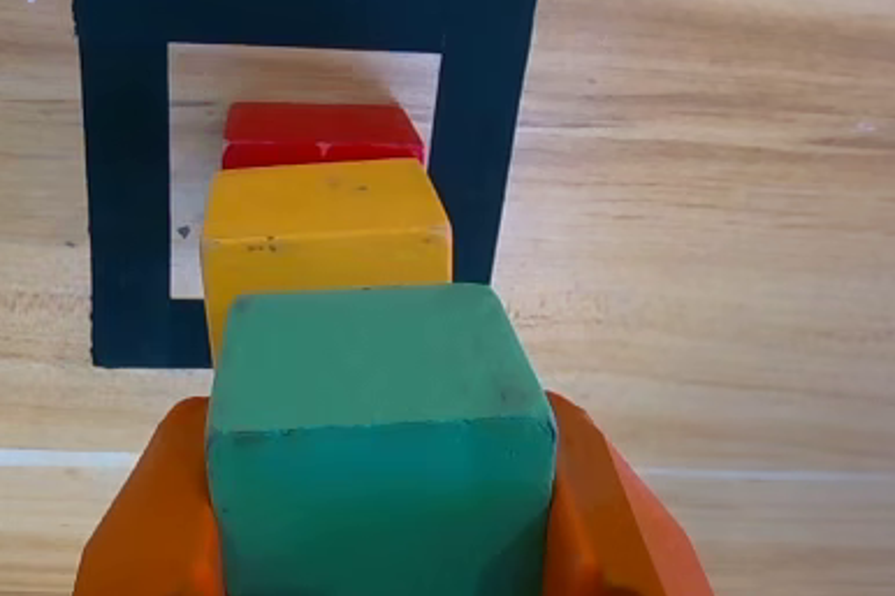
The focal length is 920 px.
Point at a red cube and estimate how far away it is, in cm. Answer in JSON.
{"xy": [321, 128], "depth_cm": 19.1}
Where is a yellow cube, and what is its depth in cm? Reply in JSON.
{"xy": [328, 235], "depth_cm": 14.6}
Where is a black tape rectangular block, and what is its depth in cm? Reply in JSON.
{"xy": [126, 161], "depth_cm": 21.7}
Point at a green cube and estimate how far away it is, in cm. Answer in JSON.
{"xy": [374, 441], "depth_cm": 10.5}
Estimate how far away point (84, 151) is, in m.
0.216
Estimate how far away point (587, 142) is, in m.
0.220
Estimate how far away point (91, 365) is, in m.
0.242
